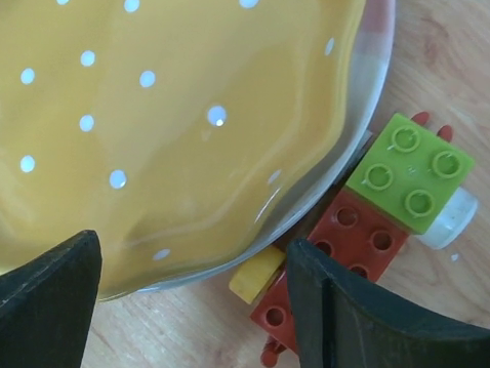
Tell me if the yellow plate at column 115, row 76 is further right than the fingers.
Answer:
No.
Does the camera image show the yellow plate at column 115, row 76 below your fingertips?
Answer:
No.
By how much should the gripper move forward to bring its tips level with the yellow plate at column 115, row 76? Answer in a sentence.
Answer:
The forward offset of the yellow plate at column 115, row 76 from the gripper's fingertips along the gripper's pointing direction is 0.064 m.
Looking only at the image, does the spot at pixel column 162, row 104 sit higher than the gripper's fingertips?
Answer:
Yes.
